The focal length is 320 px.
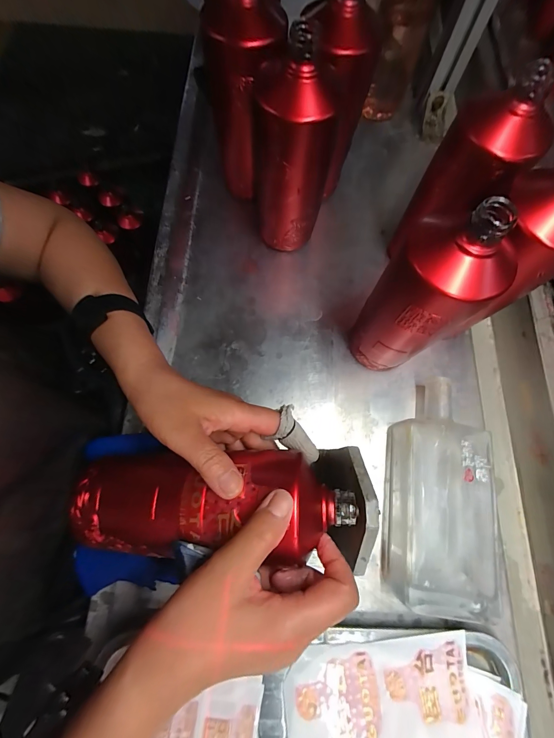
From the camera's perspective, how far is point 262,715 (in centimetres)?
28.9

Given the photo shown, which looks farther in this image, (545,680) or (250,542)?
(545,680)

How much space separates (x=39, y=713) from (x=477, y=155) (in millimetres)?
540

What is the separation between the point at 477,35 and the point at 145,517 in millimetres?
765

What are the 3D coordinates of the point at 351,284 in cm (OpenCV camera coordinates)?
(10.0, -11.4, 42.8)

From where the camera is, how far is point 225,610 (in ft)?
0.593

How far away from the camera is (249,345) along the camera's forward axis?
15.65 inches

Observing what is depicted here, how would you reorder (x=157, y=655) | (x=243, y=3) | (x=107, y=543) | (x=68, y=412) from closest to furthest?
(x=157, y=655)
(x=107, y=543)
(x=68, y=412)
(x=243, y=3)

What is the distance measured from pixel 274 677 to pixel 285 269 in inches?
17.47

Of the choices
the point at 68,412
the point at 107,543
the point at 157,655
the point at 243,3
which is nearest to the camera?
the point at 157,655

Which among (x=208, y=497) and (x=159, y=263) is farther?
(x=159, y=263)

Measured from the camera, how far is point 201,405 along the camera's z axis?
24.1cm

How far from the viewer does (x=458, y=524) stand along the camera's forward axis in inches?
12.10

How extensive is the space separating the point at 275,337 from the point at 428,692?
386mm

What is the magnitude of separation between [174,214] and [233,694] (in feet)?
1.780

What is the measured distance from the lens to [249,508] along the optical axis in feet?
0.702

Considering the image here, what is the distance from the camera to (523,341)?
405 millimetres

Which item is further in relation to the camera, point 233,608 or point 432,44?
point 432,44

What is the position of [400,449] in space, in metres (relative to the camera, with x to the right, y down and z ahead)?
(0.131, 0.086, 0.336)

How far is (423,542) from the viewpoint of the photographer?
0.302 meters

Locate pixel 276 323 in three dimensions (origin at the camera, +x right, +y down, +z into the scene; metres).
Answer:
(0.000, -0.059, 0.409)

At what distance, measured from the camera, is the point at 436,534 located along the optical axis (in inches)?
11.96

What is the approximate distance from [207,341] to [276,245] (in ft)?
0.529
